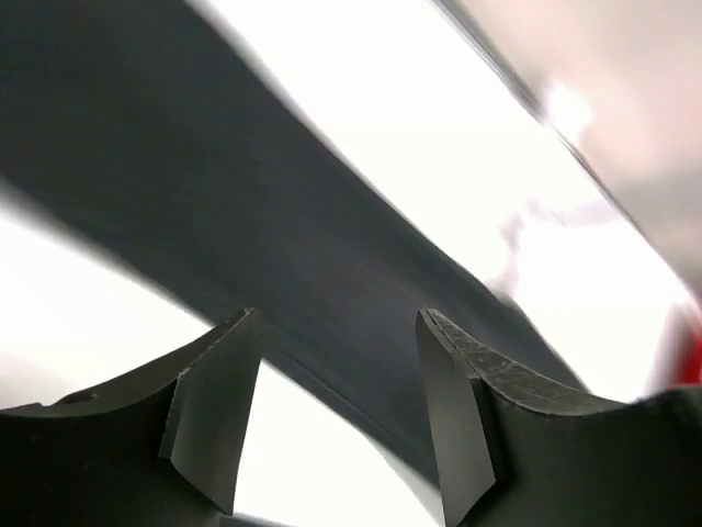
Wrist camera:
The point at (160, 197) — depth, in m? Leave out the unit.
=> 0.251
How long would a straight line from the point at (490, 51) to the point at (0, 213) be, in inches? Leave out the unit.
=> 18.9
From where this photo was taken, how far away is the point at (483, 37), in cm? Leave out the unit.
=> 47.5
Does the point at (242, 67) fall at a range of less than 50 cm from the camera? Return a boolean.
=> True
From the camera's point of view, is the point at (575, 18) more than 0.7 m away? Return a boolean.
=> False
